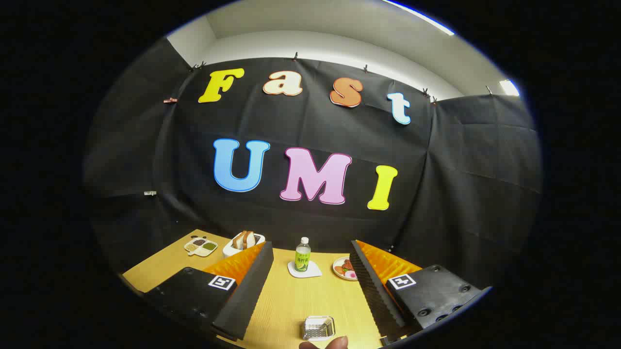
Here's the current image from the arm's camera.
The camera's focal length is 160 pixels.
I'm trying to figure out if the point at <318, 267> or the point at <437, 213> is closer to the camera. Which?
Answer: The point at <318, 267>.
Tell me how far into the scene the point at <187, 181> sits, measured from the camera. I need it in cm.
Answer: About 77.8 cm.
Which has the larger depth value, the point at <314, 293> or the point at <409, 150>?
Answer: The point at <409, 150>.
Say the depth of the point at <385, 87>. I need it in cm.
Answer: About 82.0 cm.
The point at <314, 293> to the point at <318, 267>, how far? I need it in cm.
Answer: About 18.4 cm.
